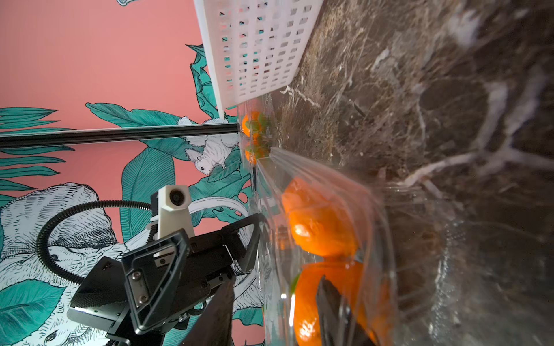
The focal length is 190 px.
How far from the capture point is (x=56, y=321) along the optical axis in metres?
0.624

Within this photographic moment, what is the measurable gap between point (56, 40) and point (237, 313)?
875 millimetres

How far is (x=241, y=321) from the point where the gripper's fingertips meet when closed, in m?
0.765

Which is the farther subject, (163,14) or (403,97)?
(163,14)

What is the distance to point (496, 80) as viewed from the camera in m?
0.071

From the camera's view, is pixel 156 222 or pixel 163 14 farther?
pixel 163 14

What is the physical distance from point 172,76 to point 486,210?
0.678 meters

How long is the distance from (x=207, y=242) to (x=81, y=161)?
2.731 ft

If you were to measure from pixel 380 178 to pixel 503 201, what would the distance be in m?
0.063

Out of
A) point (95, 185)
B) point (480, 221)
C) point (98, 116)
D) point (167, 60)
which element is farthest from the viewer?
point (95, 185)

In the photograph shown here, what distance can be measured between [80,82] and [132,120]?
19.3cm

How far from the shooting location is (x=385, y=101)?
4.83 inches

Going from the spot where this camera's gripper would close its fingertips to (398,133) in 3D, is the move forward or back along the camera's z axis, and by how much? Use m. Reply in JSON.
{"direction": "forward", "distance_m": 0.020}

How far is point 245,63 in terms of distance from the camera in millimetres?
192

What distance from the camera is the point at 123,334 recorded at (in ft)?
0.743

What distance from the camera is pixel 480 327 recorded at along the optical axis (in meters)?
0.083

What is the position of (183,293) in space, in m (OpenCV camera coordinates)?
(-0.094, 0.112, 0.201)

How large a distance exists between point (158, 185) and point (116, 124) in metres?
0.264

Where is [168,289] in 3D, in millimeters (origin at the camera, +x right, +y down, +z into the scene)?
(-91, 90, 167)

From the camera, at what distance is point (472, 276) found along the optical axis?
0.084 metres

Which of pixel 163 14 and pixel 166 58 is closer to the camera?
pixel 163 14

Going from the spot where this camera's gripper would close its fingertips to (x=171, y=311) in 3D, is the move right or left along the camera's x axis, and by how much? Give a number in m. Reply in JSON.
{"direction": "left", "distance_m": 0.098}

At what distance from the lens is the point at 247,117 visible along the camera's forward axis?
432mm

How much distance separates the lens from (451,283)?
0.306 ft

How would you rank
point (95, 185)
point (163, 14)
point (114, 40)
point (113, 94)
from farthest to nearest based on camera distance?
point (95, 185), point (113, 94), point (114, 40), point (163, 14)

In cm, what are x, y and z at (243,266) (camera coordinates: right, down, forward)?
(-3.9, 10.4, 24.5)

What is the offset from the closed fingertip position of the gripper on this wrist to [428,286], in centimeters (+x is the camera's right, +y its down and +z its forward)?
(8.3, 0.4, 1.0)
